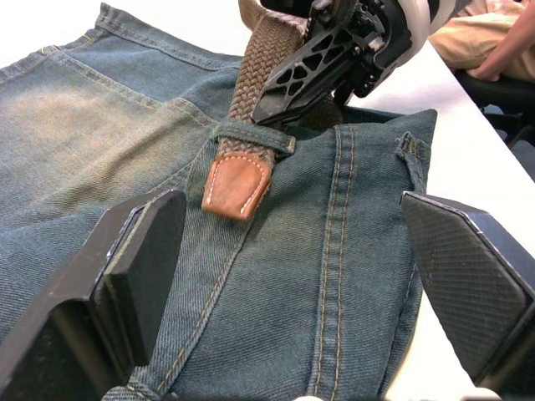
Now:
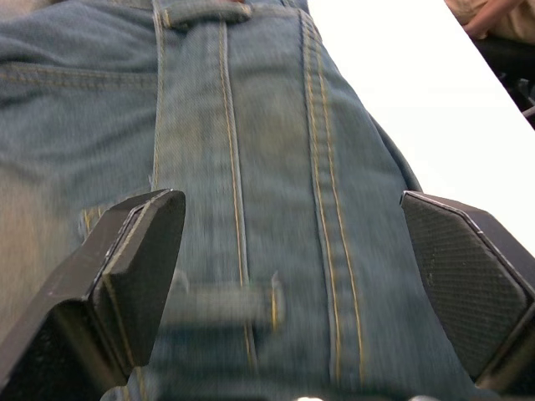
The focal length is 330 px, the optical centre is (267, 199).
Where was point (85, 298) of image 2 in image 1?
on the gripper
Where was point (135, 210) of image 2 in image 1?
on the gripper
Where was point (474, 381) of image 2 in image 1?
on the gripper
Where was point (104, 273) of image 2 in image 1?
on the gripper
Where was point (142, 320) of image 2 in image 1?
on the gripper
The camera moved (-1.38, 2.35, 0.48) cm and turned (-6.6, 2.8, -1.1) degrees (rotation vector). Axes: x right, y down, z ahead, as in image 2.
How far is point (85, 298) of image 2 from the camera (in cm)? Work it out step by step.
Match in image 1: it moves with the camera, so can't triangulate
Depth ≈ 5.4 cm
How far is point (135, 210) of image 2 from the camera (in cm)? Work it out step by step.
Match in image 1: it moves with the camera, so can't triangulate
Depth ≈ 7.4 cm
